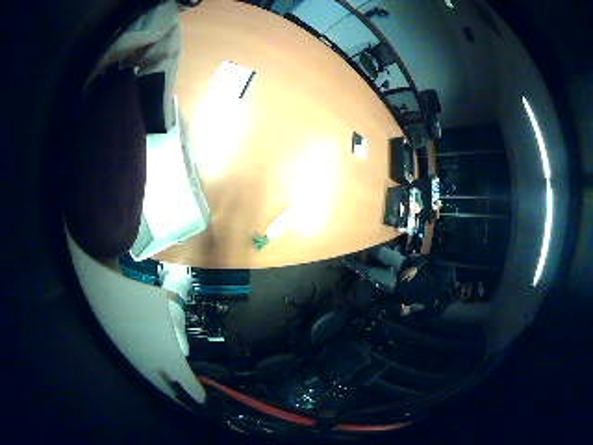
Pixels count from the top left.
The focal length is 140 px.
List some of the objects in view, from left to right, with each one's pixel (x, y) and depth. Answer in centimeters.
black office chair: [208, 284], 38.6 cm
white paper notebook: [230, 80], 40.4 cm
green plastic object: [258, 240], 45.9 cm
black office chair: [362, 295], 139.2 cm

